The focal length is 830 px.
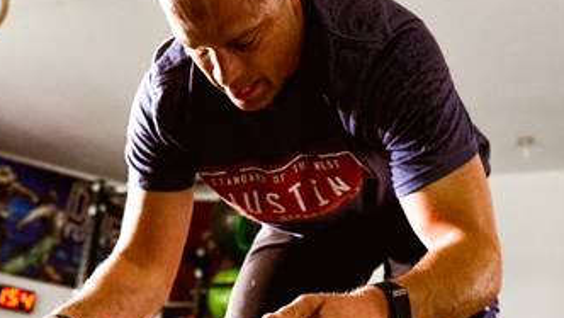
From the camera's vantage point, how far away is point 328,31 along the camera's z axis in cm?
129

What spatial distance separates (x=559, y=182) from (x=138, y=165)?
467 cm

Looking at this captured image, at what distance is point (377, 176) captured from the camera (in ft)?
4.76

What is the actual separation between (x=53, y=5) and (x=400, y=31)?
143 inches

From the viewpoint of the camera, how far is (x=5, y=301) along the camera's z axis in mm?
6122

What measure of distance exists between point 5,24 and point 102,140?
1490 millimetres

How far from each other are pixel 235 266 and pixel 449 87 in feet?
14.3

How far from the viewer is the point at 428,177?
1.20 meters

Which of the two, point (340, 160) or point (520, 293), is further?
point (520, 293)

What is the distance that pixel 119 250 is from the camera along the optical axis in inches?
57.1

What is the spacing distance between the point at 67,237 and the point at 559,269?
3757mm

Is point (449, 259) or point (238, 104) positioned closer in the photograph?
point (449, 259)

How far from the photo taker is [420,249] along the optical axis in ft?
5.48

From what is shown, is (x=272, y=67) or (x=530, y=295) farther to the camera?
(x=530, y=295)

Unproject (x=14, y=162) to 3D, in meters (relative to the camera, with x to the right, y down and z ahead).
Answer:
(-2.06, 0.04, 6.58)

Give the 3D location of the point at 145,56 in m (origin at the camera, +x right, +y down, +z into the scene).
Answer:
(-0.80, -0.59, 5.02)

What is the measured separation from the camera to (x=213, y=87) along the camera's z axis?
4.48 feet

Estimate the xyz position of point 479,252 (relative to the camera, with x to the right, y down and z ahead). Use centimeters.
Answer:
(27, 12, 109)

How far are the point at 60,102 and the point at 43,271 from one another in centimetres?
146

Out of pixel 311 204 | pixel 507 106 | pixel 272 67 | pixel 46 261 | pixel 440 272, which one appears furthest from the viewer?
pixel 46 261

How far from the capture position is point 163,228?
1.50 meters

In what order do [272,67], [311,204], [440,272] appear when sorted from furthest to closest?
[311,204], [272,67], [440,272]

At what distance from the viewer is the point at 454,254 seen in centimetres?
107
